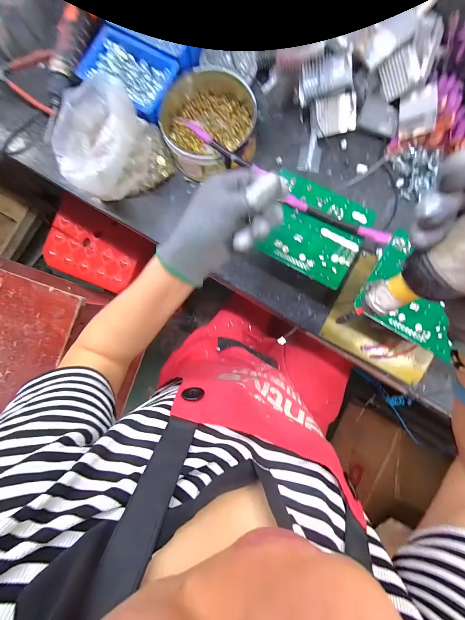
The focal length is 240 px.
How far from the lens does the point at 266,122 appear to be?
0.428m

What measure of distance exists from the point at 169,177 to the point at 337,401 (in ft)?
1.860

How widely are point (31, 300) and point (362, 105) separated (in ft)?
2.046

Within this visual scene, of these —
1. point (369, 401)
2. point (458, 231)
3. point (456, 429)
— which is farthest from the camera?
point (369, 401)

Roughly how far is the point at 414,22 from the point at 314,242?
13.19 inches

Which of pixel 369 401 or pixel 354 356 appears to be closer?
pixel 354 356

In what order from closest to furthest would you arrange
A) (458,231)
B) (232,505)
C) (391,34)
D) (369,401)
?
(458,231)
(232,505)
(391,34)
(369,401)

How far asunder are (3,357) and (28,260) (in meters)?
1.068

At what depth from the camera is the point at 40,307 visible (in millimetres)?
385

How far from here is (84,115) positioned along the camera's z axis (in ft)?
1.214

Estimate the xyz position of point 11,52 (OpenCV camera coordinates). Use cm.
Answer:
(-41.3, -48.1, 44.9)

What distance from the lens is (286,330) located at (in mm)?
582

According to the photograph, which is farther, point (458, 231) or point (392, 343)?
point (392, 343)

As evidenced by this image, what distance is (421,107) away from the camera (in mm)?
357

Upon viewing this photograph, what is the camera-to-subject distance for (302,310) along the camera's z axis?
402 mm

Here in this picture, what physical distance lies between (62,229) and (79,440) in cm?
72.3

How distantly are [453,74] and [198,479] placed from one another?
2.119 ft

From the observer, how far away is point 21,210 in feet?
3.610

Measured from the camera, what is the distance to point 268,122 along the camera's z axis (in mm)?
427

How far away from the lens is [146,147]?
0.394 metres

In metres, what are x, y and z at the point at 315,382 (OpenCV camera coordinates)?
(0.176, 0.154, 0.510)

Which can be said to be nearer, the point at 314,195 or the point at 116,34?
the point at 314,195

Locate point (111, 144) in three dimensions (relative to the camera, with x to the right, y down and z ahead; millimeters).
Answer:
(-170, -232, 337)
